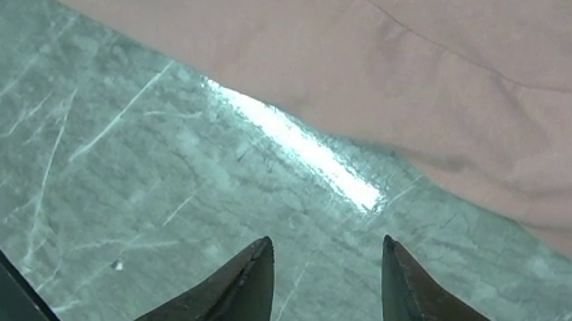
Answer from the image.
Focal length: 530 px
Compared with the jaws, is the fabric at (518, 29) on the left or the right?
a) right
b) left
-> a) right
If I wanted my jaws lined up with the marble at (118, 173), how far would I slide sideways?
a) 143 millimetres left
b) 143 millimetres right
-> a) 143 millimetres left
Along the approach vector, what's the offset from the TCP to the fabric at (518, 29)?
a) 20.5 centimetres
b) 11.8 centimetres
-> b) 11.8 centimetres
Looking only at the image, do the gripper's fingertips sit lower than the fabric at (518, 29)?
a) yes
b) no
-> a) yes
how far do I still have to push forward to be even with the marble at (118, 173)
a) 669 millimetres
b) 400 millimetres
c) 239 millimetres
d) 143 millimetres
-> d) 143 millimetres
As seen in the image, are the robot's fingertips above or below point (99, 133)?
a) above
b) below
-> b) below
